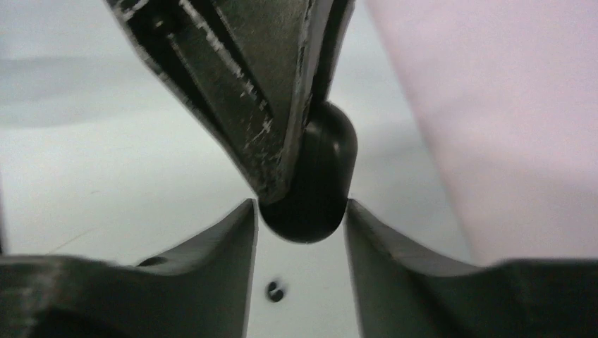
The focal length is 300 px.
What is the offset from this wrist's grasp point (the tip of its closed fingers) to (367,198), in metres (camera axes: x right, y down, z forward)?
(0.120, 0.034, 0.403)

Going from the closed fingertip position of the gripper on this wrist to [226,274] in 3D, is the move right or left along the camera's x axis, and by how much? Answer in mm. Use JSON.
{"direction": "left", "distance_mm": 21}

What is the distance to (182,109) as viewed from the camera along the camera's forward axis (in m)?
0.444

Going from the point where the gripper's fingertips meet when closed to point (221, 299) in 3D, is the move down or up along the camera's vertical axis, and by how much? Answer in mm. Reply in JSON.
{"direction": "down", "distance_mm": 18}

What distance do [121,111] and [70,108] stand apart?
56 millimetres

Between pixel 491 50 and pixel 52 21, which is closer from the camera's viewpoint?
pixel 52 21

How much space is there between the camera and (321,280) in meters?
0.459

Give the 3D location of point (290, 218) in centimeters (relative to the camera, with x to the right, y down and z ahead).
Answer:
(-0.5, 2.1, 13.0)

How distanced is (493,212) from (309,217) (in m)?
0.601

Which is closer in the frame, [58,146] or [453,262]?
[453,262]

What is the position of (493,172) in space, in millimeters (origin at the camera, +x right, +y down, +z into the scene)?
(372, 4, 581)

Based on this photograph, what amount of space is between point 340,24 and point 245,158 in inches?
2.57

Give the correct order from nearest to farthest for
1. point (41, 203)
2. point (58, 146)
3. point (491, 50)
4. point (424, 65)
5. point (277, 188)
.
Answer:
point (277, 188) → point (41, 203) → point (58, 146) → point (491, 50) → point (424, 65)

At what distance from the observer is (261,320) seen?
40.2 centimetres

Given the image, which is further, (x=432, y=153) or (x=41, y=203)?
(x=432, y=153)

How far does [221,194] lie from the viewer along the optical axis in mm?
430

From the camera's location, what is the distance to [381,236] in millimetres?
96

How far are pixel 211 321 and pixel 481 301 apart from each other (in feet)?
0.196

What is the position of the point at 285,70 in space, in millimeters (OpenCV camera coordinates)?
(-5, -32, 96)

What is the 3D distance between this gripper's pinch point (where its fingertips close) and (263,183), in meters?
0.035

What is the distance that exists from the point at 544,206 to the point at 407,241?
581 millimetres

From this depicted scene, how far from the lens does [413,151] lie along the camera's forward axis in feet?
2.147

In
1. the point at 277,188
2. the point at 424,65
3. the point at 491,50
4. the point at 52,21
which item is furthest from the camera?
the point at 424,65

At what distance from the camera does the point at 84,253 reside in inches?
13.32

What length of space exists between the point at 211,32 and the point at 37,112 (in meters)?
0.393

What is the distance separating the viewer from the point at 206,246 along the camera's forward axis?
0.086 meters

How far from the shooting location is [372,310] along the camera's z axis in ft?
0.301
